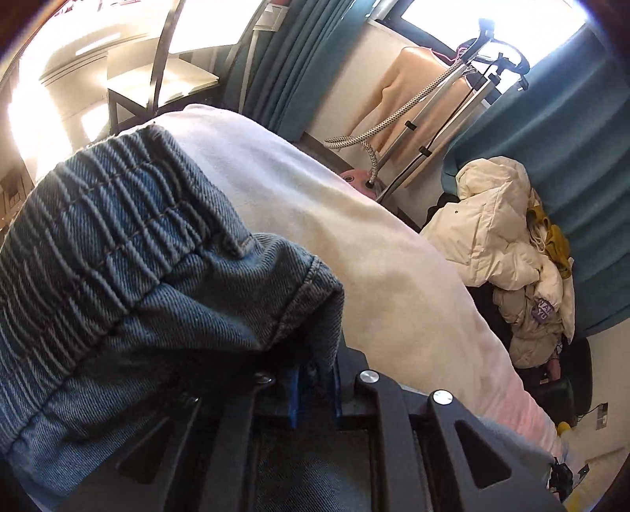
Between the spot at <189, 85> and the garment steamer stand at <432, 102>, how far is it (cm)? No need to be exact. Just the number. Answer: 87
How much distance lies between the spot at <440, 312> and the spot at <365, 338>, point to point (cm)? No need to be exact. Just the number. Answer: 8
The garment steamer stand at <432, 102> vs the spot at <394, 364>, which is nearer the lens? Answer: spot at <394, 364>
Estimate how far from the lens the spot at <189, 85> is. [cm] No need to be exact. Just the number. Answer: 57
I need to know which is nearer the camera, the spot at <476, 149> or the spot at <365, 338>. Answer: spot at <365, 338>
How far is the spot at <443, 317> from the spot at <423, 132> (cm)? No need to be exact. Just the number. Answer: 91
